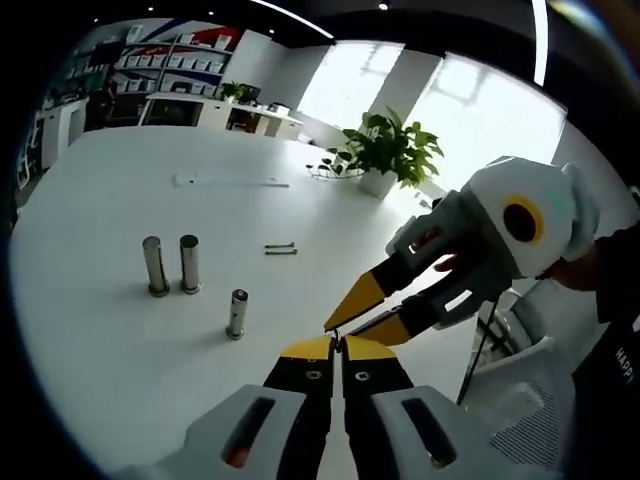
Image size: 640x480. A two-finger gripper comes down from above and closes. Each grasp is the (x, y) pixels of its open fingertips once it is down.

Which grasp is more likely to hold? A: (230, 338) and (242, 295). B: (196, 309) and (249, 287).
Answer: A

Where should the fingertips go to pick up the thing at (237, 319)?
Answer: [[210, 330], [262, 302]]

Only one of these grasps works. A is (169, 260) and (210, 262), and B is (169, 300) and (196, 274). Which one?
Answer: A

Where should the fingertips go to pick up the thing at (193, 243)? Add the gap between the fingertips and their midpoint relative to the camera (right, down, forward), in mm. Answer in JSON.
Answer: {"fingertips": [[171, 264], [208, 264]], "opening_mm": 42, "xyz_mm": [-146, 21, 179]}

